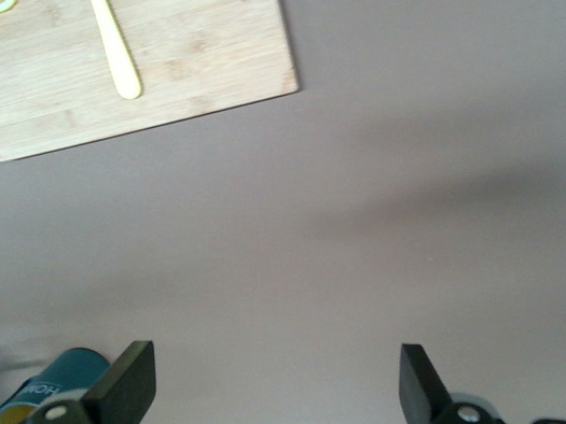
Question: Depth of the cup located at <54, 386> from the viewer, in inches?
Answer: 18.9 inches

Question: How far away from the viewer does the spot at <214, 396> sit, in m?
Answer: 0.542 metres

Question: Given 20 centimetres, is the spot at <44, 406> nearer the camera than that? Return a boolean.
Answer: true

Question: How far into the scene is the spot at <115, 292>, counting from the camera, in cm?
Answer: 51.4 centimetres

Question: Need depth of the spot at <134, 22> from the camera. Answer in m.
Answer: 0.399 metres

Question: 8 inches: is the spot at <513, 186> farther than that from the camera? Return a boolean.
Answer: true

